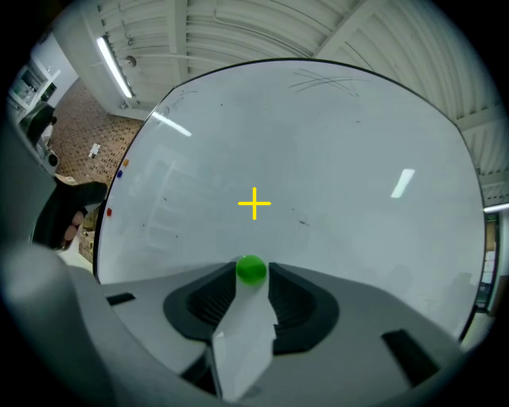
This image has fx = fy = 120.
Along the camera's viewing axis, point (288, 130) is 0.145 m out.
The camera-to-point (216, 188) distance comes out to 0.145 m.
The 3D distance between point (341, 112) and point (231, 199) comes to 0.206 m.
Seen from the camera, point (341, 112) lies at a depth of 0.134 m.
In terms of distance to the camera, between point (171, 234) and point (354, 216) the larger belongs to point (171, 234).
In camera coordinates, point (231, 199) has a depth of 0.136 m.
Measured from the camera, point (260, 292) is 0.102 m away.
